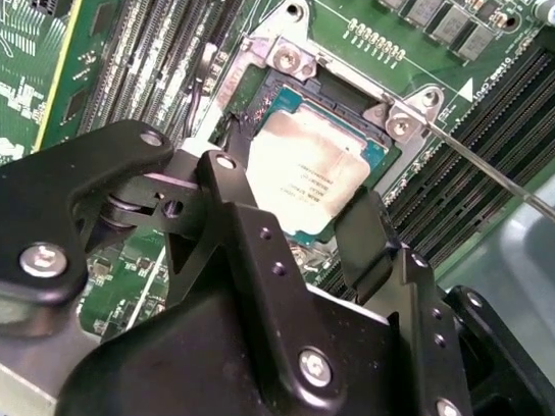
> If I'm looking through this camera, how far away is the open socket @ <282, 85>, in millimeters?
138 millimeters
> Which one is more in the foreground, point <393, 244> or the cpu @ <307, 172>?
point <393, 244>
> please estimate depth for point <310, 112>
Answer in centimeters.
14.0 centimeters
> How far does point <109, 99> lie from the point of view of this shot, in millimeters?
140 millimeters
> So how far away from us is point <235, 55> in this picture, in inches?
5.3 inches
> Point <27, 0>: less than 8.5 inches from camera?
yes
